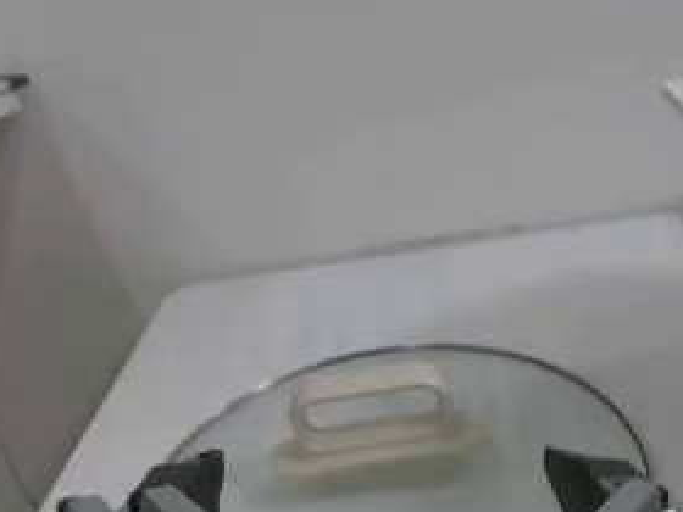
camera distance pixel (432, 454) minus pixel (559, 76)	-27.0 cm.
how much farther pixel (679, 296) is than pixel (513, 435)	11.3 cm.
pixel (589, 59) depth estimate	68.2 cm.
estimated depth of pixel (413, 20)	68.2 cm.
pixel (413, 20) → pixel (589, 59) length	15.3 cm.
